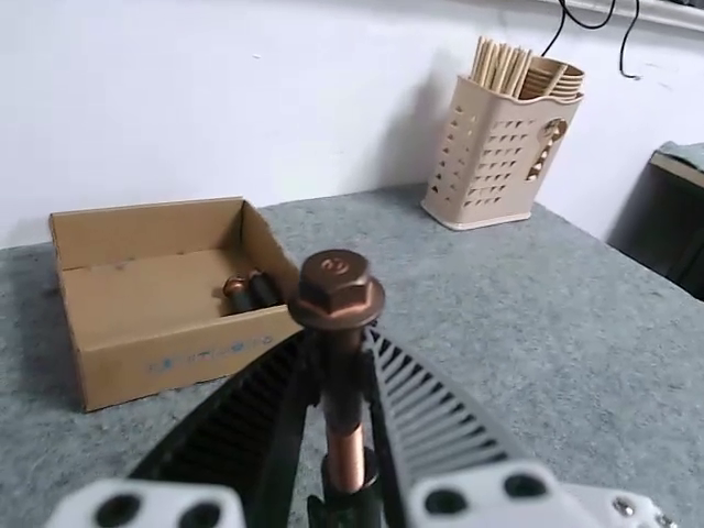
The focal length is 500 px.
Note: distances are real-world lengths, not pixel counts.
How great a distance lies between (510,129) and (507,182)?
7.3 cm

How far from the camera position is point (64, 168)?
1.303 feet

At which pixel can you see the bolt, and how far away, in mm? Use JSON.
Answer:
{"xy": [338, 287], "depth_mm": 103}

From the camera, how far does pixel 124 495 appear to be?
0.236ft

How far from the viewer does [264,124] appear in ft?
1.58

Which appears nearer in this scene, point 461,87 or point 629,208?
point 461,87

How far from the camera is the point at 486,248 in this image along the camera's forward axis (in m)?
0.56

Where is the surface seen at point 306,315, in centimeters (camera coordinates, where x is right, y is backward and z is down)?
(-1.0, -10.9, 1.1)

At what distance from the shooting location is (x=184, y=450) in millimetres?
86

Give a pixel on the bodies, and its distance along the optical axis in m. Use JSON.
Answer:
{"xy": [264, 290], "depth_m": 0.392}

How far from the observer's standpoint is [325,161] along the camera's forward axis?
0.55 metres

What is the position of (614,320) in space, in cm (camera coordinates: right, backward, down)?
(25.7, -48.9, 5.6)

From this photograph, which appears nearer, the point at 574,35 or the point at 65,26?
the point at 65,26

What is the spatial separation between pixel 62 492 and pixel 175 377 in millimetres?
83

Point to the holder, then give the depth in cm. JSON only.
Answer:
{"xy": [502, 153], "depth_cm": 53.6}

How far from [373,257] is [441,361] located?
0.14 m

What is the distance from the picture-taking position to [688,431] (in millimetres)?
384

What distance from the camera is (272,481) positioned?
8.4cm

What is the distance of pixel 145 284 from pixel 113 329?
54mm

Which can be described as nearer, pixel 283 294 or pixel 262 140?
pixel 283 294
